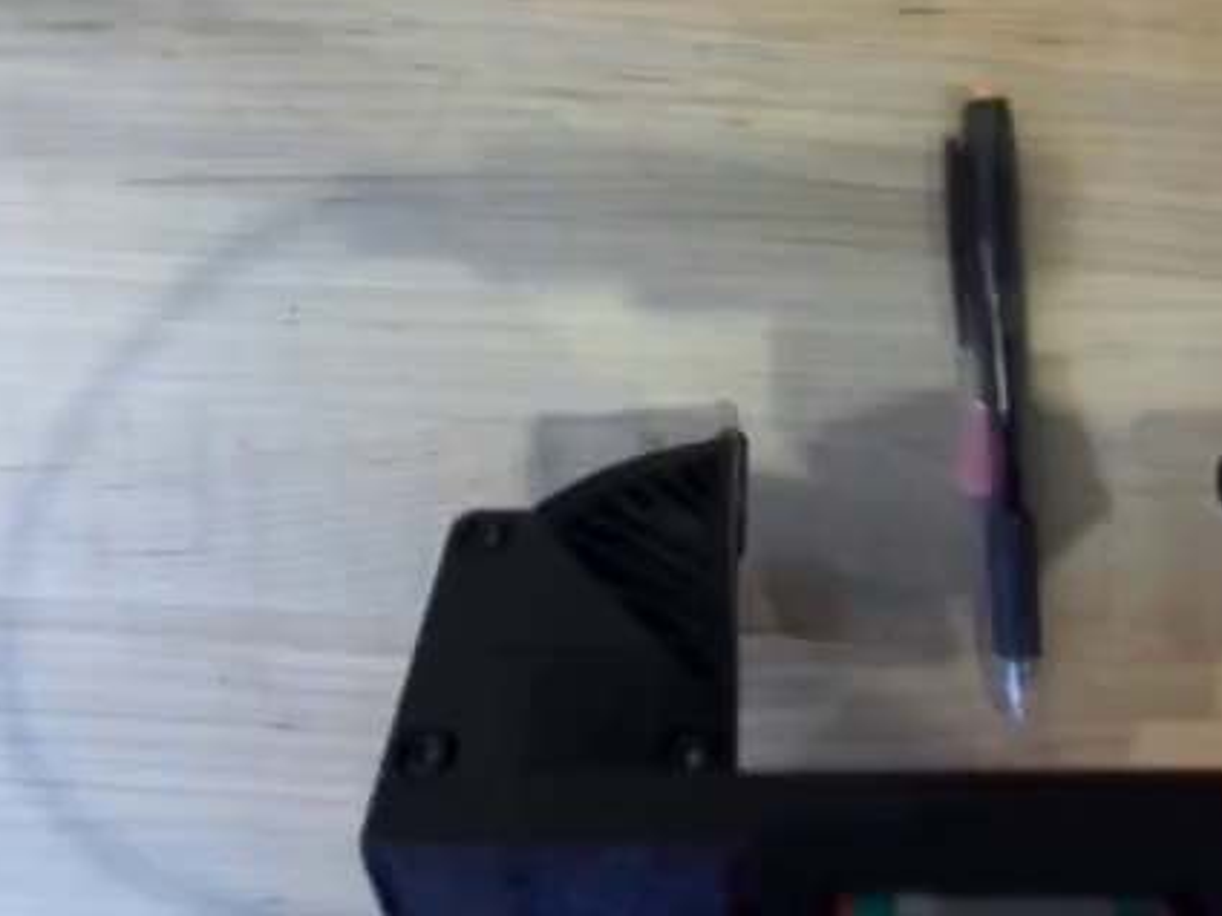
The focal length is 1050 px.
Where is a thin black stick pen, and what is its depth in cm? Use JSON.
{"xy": [987, 398], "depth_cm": 24.4}
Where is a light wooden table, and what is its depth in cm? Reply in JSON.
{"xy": [188, 223], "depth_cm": 23.1}
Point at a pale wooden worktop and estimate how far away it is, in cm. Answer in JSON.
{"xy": [272, 223], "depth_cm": 23.3}
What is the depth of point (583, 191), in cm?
23.9
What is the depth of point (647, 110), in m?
0.240
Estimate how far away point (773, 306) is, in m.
0.244
